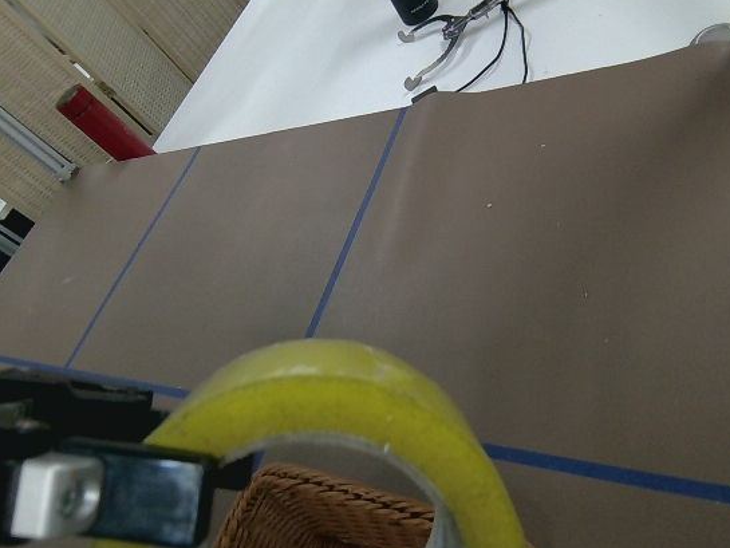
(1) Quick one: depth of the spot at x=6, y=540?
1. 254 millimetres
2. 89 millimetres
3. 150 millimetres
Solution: 3
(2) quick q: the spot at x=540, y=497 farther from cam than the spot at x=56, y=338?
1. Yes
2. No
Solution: 2
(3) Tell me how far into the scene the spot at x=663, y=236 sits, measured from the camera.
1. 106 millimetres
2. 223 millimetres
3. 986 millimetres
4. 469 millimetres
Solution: 4
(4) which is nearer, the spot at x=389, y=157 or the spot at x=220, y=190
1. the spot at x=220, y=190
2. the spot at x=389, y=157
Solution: 2
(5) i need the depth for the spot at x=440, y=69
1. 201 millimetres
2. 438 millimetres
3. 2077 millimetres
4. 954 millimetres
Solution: 4
